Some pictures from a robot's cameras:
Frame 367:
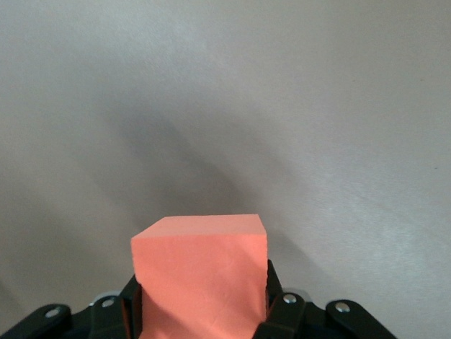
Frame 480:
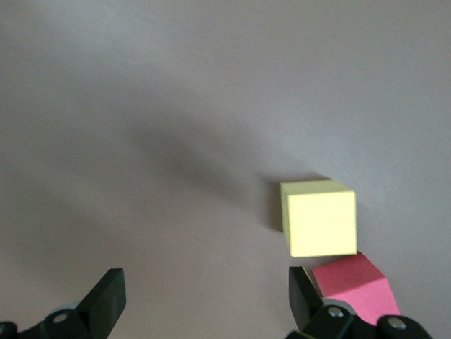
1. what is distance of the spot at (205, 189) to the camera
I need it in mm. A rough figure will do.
323mm
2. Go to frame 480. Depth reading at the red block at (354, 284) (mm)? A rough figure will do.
274mm
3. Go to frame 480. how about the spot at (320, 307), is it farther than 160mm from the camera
No
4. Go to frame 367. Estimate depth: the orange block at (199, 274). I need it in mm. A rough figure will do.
121mm
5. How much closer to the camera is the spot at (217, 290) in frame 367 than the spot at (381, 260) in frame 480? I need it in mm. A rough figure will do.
198mm
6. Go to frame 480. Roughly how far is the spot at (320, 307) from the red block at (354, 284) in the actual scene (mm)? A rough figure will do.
194mm
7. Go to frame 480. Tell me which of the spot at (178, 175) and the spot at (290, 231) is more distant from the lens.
The spot at (178, 175)
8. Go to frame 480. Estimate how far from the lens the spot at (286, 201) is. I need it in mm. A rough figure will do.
272mm
